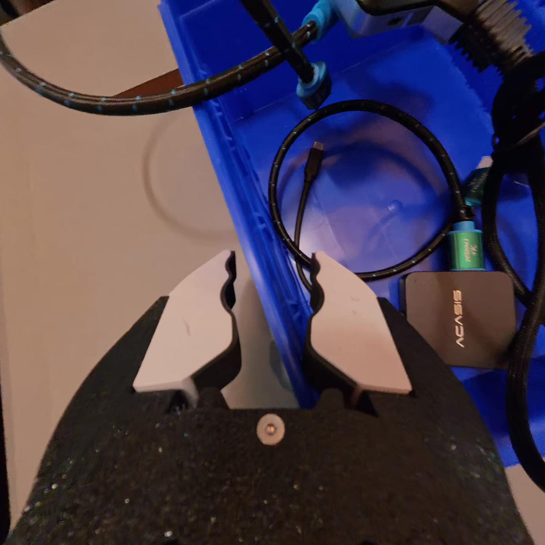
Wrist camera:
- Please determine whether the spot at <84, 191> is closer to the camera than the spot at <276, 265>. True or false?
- False
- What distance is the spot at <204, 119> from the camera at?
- 96 millimetres
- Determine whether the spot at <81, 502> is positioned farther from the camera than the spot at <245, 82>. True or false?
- False
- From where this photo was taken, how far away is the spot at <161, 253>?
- 203 millimetres
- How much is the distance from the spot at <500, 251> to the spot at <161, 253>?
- 256 millimetres
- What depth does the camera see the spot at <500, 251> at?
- 153 millimetres
